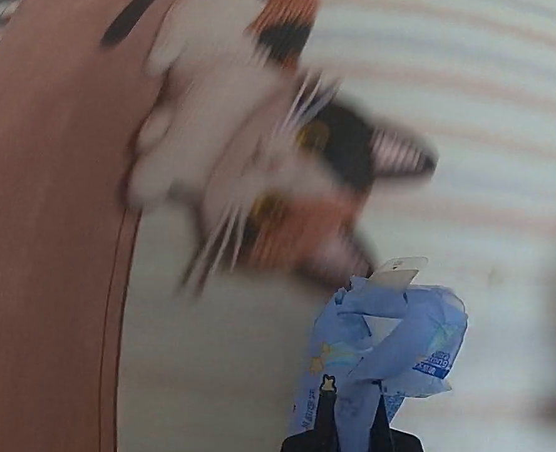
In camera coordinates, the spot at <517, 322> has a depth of 19.0 cm.
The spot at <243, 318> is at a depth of 21.6 cm.
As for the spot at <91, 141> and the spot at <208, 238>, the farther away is the spot at <91, 141>.
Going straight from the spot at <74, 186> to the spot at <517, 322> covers 32.4 cm.
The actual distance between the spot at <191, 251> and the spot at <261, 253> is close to 4.5 cm.
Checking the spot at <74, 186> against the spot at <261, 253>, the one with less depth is the spot at <261, 253>.
